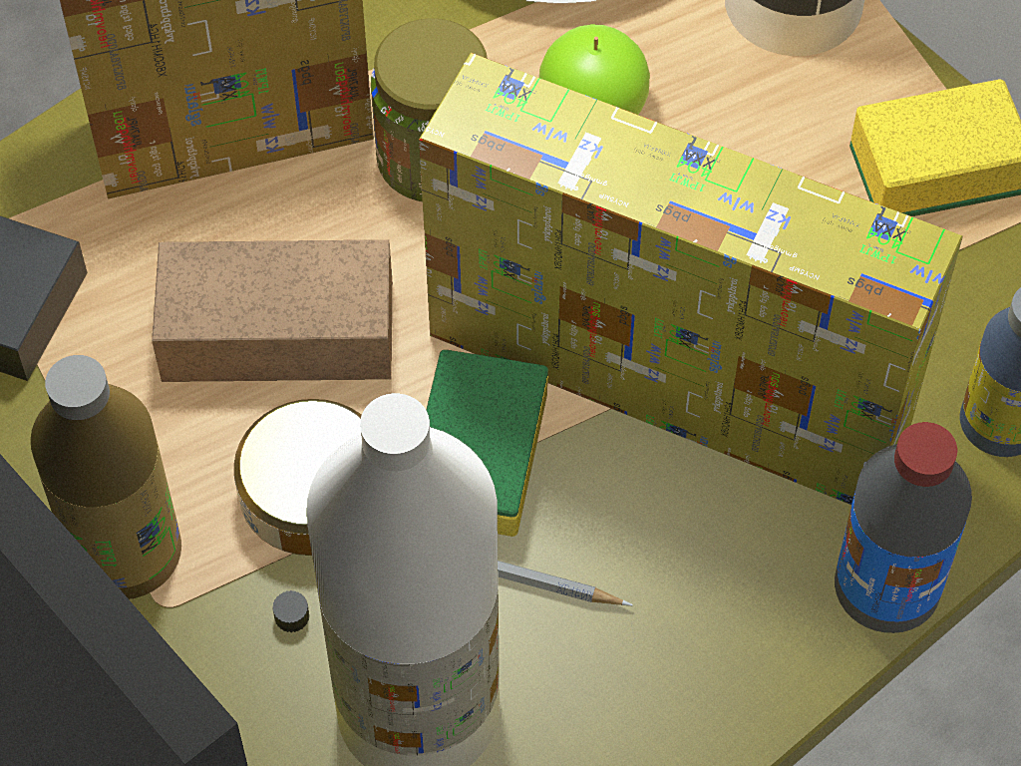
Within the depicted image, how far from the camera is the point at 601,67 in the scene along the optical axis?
150.7 centimetres

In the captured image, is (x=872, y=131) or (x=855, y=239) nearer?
(x=855, y=239)

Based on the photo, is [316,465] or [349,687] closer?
[349,687]

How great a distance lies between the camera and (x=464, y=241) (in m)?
1.378

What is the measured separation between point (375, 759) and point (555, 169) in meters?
0.323

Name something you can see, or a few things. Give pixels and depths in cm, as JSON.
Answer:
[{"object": "bottle", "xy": [106, 476], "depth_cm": 128.4}]

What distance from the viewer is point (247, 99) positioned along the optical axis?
1.487 metres

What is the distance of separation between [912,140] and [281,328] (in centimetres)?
39.2

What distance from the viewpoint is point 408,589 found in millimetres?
1143

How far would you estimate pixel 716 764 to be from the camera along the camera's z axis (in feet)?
4.429

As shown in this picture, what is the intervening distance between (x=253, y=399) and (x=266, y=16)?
21.9cm

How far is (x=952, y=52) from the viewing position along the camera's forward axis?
7.296 feet

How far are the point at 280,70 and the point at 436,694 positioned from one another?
16.33 inches

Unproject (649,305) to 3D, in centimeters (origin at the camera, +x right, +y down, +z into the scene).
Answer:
(7.4, -4.1, 134.8)

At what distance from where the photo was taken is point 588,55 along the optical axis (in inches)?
59.45

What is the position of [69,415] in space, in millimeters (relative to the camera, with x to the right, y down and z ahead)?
(-218, 16, 1255)

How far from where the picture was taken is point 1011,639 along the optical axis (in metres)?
2.187

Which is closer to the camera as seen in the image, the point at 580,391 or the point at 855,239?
the point at 855,239
